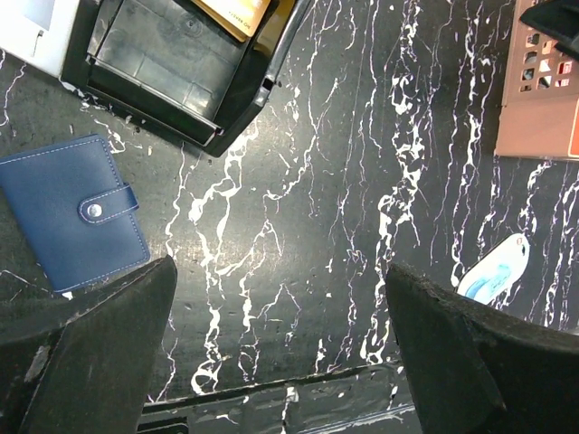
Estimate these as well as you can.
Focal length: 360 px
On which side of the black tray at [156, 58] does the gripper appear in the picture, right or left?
right
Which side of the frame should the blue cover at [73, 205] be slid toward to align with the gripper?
right
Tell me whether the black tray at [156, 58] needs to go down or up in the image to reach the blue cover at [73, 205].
down
